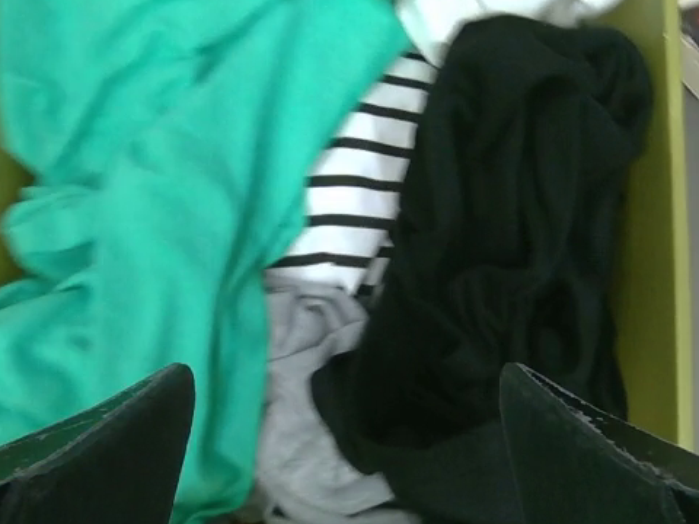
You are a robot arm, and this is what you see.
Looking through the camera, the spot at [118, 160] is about 9.7 inches away.
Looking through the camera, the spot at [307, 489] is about 9.7 inches away.
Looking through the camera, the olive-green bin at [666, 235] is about 7.2 inches away.
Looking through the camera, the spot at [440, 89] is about 7.9 inches away.
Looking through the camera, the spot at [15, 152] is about 10.2 inches away.
